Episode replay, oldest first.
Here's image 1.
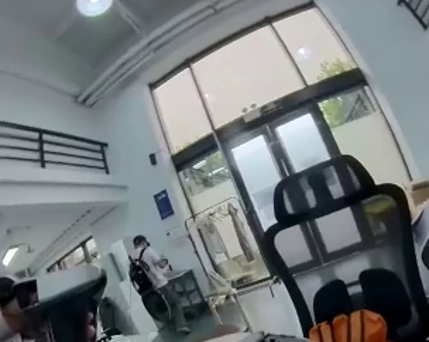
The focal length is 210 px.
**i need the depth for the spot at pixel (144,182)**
13.0 feet

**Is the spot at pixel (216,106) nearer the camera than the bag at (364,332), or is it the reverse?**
the bag at (364,332)

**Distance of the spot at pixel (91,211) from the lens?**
14.2 feet

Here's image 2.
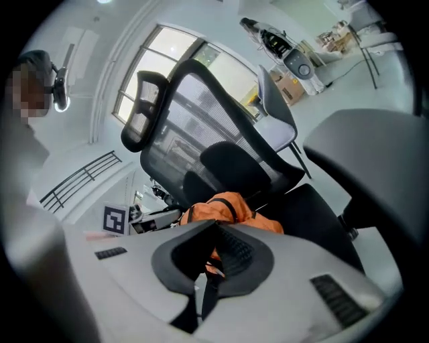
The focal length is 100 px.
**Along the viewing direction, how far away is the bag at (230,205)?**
0.8 feet

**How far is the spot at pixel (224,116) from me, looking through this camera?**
0.9 feet

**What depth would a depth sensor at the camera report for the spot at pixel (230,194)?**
0.9 feet

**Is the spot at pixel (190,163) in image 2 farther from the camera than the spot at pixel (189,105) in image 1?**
no

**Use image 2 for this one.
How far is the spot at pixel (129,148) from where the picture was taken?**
1.2 feet

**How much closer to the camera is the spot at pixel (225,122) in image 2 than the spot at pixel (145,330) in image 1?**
9.1 feet

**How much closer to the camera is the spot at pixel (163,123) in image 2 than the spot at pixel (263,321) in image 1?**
4.9 feet

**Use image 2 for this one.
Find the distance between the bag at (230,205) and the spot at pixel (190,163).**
0.7 feet

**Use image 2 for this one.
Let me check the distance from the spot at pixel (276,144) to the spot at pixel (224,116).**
1.6 feet

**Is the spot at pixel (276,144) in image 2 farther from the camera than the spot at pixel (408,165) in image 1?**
no

